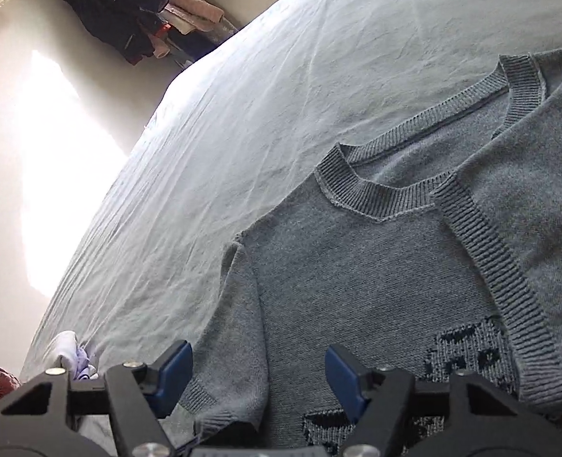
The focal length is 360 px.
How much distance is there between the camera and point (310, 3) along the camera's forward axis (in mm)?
781

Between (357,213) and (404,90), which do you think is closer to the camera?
(357,213)

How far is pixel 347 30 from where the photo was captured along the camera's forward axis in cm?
48.3

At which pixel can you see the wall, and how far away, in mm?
(46,30), 1714 mm

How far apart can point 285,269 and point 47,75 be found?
221.6 centimetres

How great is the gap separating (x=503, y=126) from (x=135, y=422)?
0.802 feet

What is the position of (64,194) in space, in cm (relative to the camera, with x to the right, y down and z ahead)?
(-113.6, -20.2, 165.5)

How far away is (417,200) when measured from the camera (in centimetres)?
21.6

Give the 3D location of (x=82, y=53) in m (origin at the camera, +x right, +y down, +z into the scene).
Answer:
(-1.261, -1.184, 1.902)

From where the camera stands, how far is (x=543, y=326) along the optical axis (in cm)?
11.9

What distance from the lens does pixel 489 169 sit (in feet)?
0.588

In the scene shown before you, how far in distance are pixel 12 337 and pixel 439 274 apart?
175.6cm

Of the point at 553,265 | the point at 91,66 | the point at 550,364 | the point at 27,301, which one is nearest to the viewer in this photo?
the point at 550,364

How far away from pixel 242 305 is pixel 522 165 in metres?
0.209

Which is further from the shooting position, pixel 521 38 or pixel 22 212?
pixel 22 212

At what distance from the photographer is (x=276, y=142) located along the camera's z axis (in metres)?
0.419

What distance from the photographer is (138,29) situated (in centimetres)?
190.4

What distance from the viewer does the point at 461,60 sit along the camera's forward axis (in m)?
0.261

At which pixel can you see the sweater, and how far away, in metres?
(376, 256), 0.216 metres

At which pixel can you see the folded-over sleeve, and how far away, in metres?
(545,231), 0.136 metres
